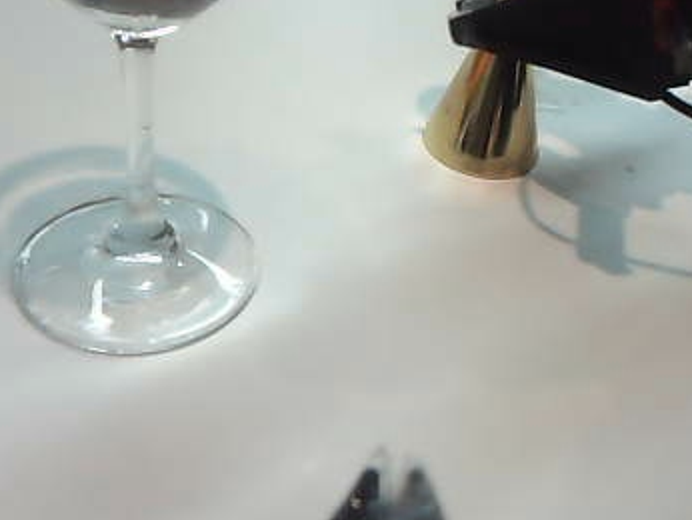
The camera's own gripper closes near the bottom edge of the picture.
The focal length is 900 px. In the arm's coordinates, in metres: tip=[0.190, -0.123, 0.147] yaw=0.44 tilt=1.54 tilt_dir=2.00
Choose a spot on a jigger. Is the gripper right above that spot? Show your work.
Jigger: at (483, 129)
Going straight down, the gripper lands: below the image
Error right in the image ≈ 0.022 m
Error up in the image ≈ 0.261 m
Image right, in the arm's axes = (cos(yaw), sin(yaw)) = (cos(0.44), sin(0.44)) = (0.905, 0.426)
Image up, in the arm's axes = (-sin(yaw), cos(yaw)) = (-0.426, 0.905)
Move = error right · image right + error up · image up = 0.022 · (0.905, 0.426) + 0.261 · (-0.426, 0.905) = (-0.091, 0.246) m
Goal = tip + move = (0.190, -0.123) + (-0.091, 0.246) = (0.099, 0.123) m
Distance to move = √((-0.091)² + 0.246²) = 0.262 m
Lined up (within 0.02 m)? 0.262 ≥ 0.02, so no
